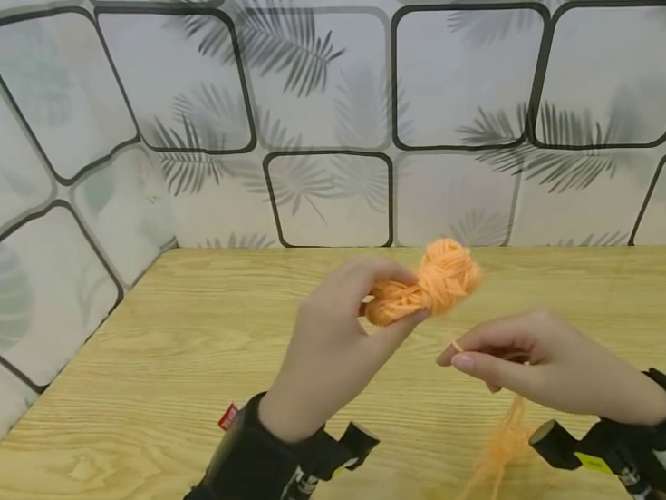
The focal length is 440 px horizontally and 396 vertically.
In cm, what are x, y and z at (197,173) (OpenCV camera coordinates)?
(-20.0, -12.8, 68.0)

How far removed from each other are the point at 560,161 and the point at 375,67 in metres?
0.30

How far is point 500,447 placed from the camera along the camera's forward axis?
35.7cm

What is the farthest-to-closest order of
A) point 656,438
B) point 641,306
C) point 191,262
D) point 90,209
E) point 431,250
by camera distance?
point 191,262 > point 90,209 > point 641,306 > point 431,250 > point 656,438

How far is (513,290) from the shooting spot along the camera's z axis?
0.61 meters

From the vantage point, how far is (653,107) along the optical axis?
0.54m

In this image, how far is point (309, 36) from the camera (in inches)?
21.67

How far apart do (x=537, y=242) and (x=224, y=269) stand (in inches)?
20.20

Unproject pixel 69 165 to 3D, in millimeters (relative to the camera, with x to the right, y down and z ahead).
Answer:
(-326, -118, 587)

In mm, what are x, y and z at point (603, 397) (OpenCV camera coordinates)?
(158, 96, 238)

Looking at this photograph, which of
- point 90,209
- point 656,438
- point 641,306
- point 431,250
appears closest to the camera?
point 656,438

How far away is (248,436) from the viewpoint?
0.866 feet

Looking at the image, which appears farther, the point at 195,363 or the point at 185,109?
the point at 185,109

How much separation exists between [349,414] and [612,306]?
391mm

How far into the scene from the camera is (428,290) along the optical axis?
11.56 inches

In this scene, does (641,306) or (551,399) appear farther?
(641,306)

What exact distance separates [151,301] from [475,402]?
0.48 meters

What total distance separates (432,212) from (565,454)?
46.4 cm

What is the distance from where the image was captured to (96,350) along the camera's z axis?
1.950 ft

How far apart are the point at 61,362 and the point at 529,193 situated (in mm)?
679

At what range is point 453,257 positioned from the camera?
30.8 centimetres

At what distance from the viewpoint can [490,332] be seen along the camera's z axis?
269mm

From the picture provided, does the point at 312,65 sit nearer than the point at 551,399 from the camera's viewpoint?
No
